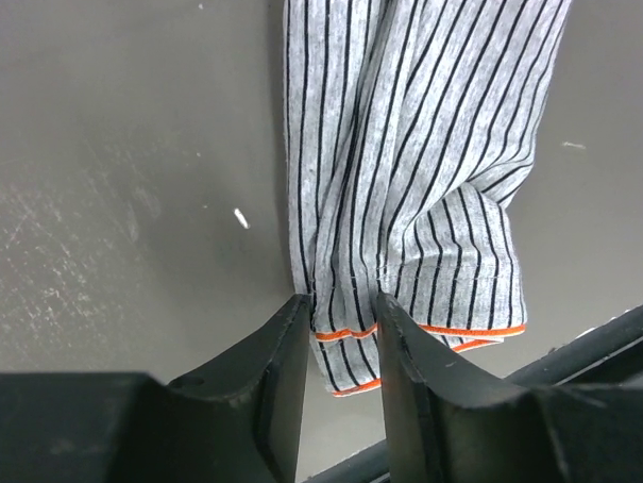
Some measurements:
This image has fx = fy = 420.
If the gripper moves 70 mm in the direction it points, is it still short of the grey striped underwear, or not? Write 1 for yes and 0 for no. -> 0
How far left or right of the fingertips is the grey striped underwear? Reply in plain English. -> Estimate: 24 mm right.
